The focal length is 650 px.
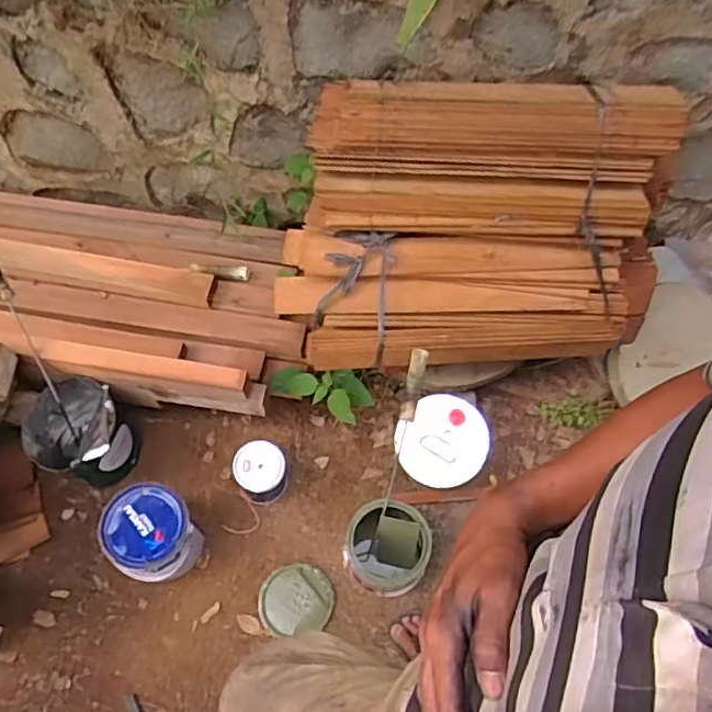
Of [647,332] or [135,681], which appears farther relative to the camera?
[647,332]

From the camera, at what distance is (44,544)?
140.8 cm

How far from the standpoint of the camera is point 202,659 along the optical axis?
4.398ft

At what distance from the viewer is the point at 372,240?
1252mm

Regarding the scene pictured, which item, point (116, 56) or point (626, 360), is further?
point (626, 360)

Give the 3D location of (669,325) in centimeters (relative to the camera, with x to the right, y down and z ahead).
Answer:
(79.2, -7.7, 163.6)

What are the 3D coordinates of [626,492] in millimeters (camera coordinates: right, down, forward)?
(132, 66, 315)

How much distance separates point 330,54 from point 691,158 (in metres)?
0.905

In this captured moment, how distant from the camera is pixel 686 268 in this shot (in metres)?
1.730

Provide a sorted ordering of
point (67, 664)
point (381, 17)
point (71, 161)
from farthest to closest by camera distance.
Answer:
point (71, 161) > point (67, 664) > point (381, 17)

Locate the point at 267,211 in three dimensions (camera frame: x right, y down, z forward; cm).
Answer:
(-22.2, -36.3, 164.0)

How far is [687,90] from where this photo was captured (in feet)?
4.466

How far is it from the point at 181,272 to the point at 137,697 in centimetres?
89.1

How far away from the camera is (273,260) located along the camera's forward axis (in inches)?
61.59

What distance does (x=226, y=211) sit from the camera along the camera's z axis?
1545 millimetres

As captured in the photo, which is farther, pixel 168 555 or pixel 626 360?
pixel 626 360

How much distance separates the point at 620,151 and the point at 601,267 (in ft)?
0.729

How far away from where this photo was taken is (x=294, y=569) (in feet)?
4.641

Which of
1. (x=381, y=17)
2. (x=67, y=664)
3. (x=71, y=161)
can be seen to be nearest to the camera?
(x=381, y=17)

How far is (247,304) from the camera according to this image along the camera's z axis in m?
1.490

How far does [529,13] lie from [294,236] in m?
0.605

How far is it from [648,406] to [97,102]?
1.282 metres

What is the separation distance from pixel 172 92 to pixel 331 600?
110.4 cm
